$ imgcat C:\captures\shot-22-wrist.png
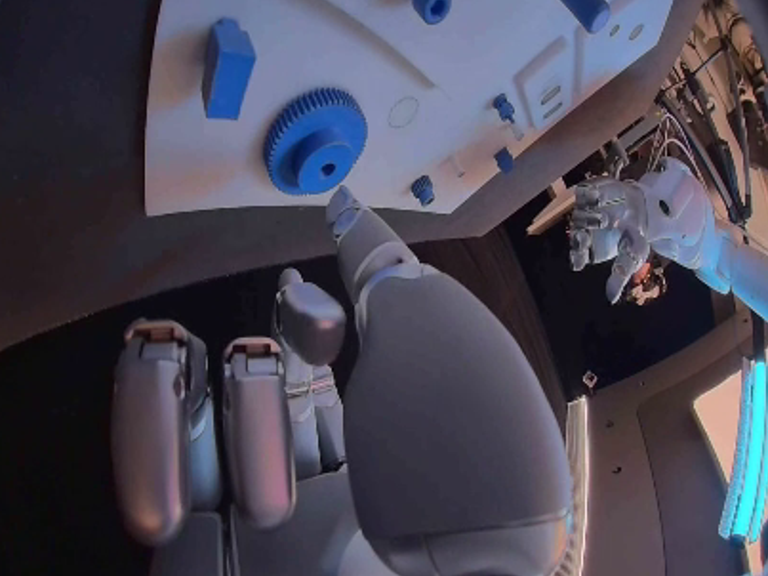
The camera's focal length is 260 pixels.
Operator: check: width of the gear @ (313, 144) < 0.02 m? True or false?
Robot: false
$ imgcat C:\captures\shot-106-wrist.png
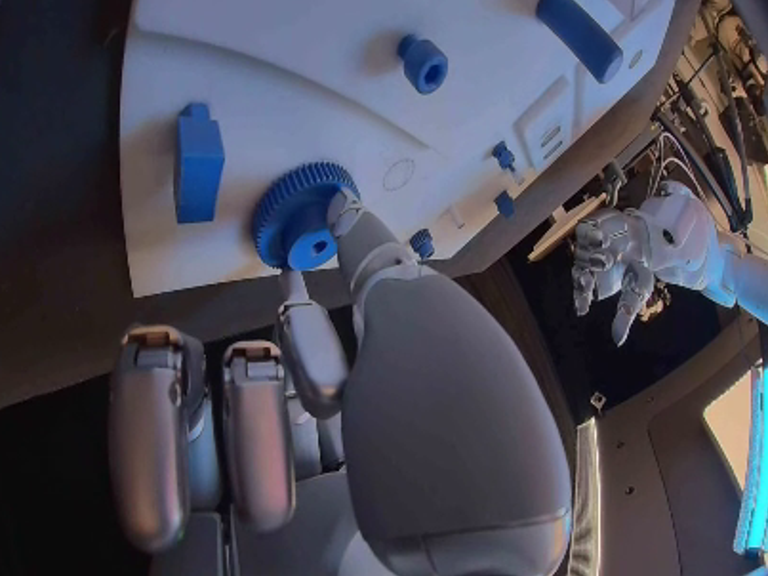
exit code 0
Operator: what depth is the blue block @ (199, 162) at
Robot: 0.055 m or so.
